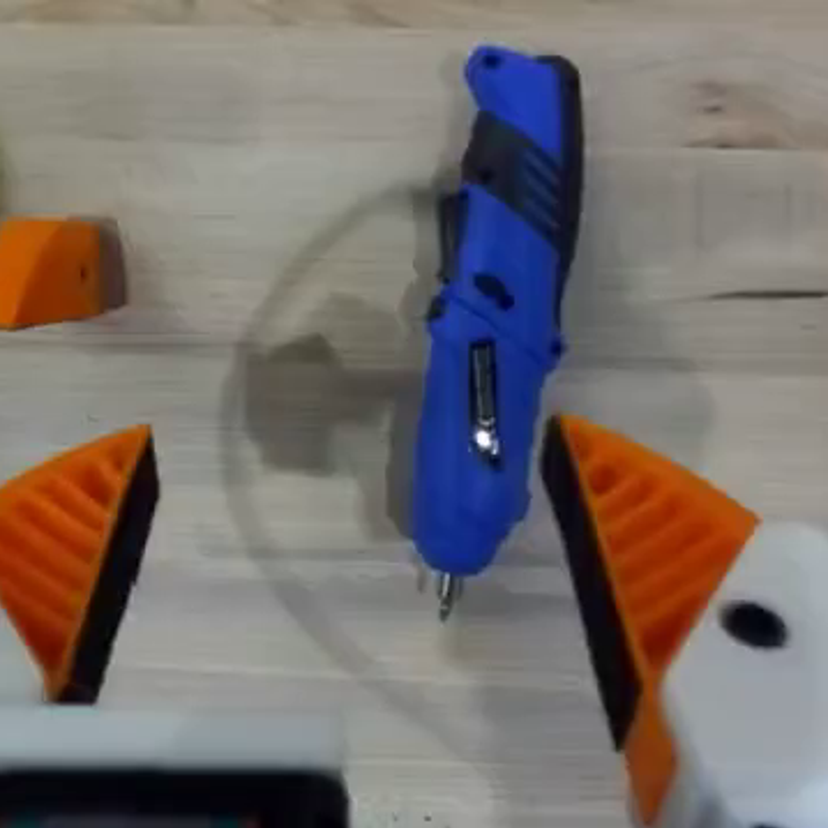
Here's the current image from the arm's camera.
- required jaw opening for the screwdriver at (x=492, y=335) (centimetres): 5
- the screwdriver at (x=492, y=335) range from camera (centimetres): 32
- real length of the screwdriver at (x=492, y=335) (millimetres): 201
